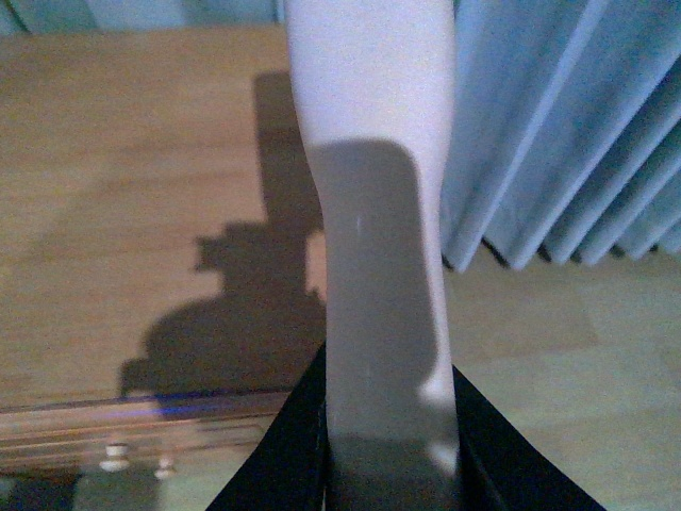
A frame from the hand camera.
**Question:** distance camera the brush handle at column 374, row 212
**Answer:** Estimated at 8.2cm.

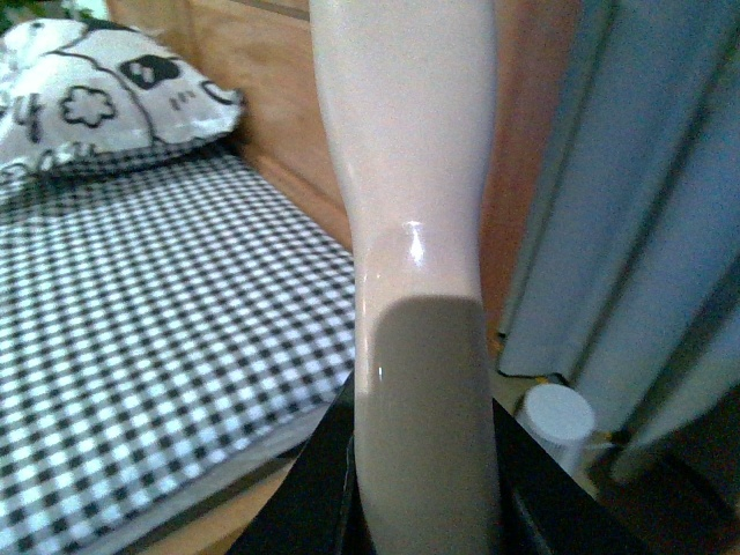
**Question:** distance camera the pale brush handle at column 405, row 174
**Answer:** Estimated at 8.4cm.

